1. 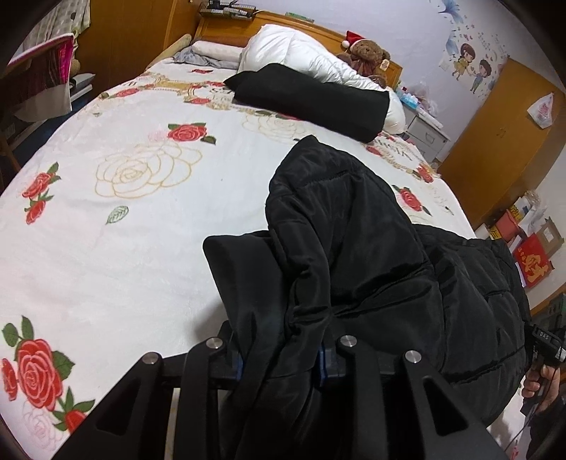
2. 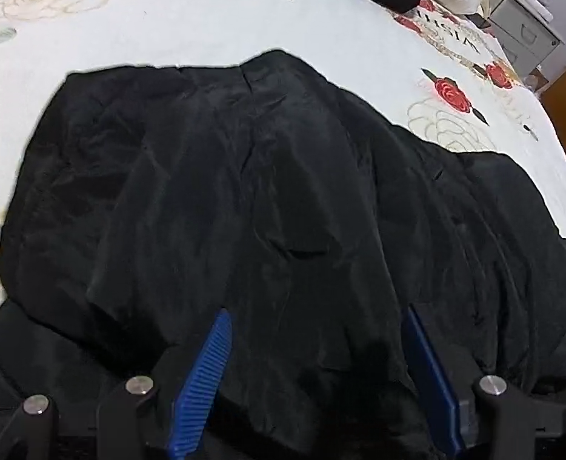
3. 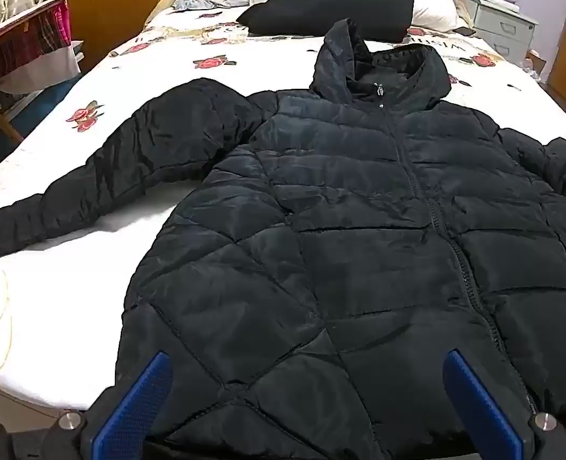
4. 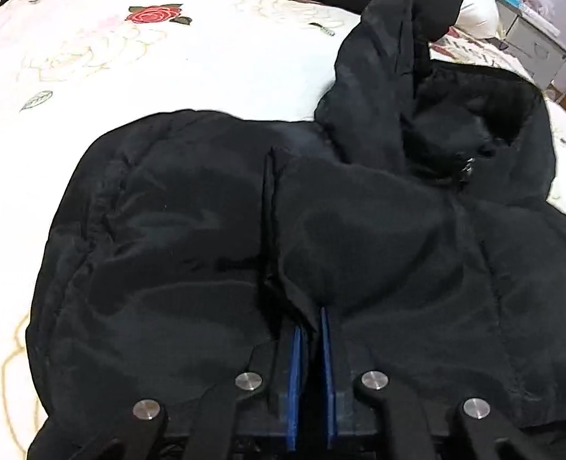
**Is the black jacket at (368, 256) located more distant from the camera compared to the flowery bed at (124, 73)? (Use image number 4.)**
no

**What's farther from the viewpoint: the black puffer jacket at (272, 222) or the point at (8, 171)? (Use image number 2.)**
point at (8, 171)

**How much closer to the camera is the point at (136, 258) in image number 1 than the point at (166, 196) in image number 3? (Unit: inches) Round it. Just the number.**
6

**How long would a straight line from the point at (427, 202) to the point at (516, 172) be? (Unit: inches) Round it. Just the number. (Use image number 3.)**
7

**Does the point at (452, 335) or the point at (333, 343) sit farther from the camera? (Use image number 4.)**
point at (452, 335)

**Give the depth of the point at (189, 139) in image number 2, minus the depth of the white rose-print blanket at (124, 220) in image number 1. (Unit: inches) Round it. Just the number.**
-3

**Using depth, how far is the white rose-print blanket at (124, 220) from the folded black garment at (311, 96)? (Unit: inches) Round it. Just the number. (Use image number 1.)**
25

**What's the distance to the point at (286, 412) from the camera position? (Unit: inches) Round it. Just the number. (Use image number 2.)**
6

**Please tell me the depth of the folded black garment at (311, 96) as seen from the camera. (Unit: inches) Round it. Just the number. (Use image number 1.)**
22

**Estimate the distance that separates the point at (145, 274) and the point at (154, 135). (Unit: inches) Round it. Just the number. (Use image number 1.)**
13

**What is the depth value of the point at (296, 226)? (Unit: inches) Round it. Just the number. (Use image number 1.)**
5

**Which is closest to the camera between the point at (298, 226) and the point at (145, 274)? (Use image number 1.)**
point at (298, 226)

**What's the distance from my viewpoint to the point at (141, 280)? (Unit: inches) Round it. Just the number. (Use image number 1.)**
8

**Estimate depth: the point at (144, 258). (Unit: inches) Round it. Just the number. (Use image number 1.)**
9

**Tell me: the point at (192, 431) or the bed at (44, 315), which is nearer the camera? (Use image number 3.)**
point at (192, 431)

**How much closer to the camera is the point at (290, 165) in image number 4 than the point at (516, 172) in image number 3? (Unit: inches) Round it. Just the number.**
8

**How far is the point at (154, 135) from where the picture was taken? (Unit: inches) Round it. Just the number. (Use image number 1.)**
14

